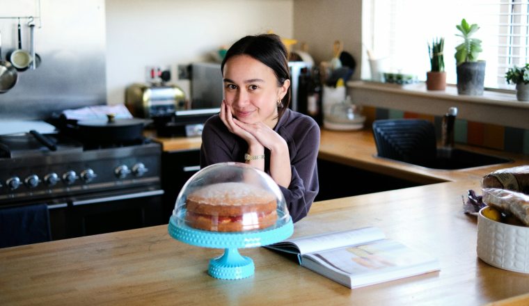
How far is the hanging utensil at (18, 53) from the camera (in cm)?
344.5
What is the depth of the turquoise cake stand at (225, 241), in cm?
140.6
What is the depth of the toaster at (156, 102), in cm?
378.3
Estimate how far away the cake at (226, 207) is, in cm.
139.9
